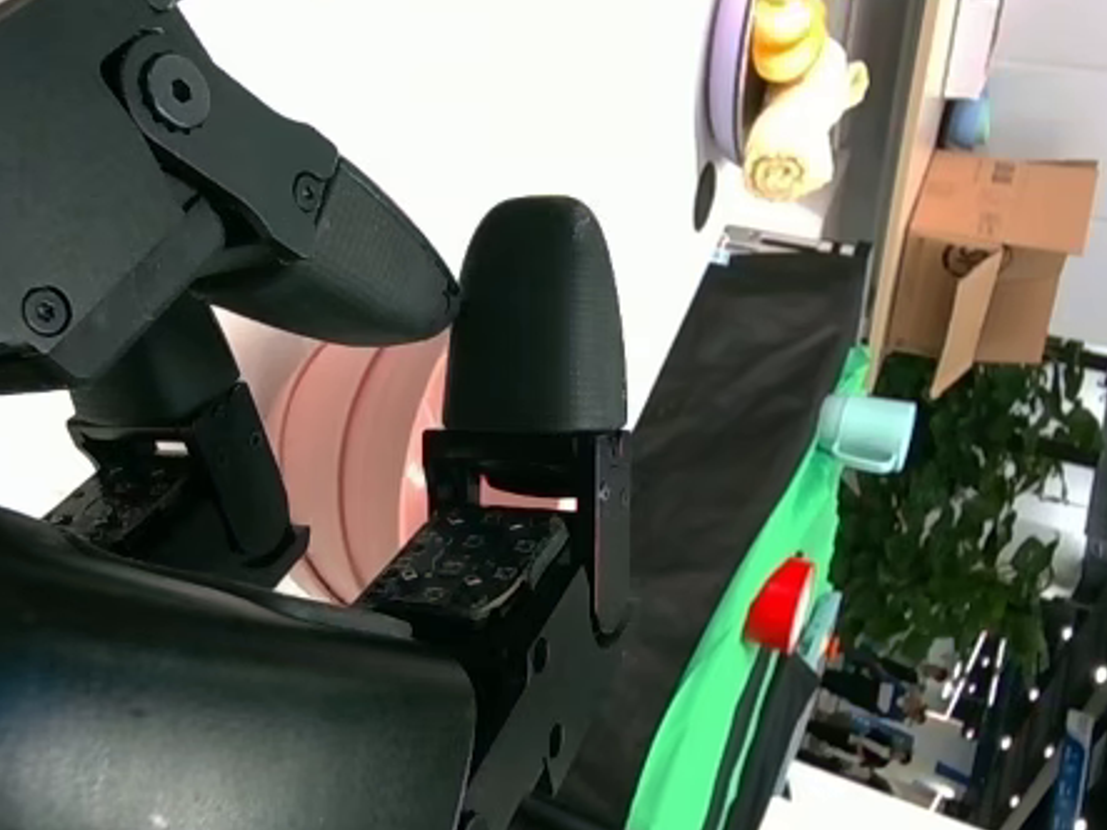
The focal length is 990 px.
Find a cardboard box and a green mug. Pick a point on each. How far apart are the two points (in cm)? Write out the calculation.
Cardboard box: pixel (998, 226), depth ≈ 194.2 cm
Green mug: pixel (865, 431), depth ≈ 106.6 cm
Difference across the image ≈ 72.7 cm
Depth difference = 194.2 - 106.6 = 87.6 cm
Distance = √(difference across the image² + depth difference²) = √(72.7² + 87.6²) = 113.8 cm
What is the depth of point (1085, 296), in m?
2.19
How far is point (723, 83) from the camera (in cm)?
67.8
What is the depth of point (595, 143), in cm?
58.6
